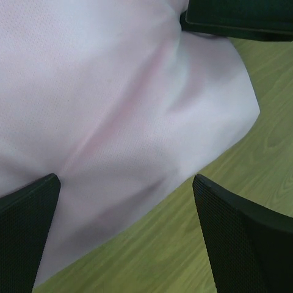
[request] Is the cloth seen at column 90, row 91 to the gripper's left or to its right?
(a) left
(b) right
[reply] (a)
[request] how far do the fingers have to go forward to get to the cloth seen at column 90, row 91
(a) 1.4 in
(b) 2.3 in
(c) 0.9 in
(d) 0.6 in
[reply] (a)
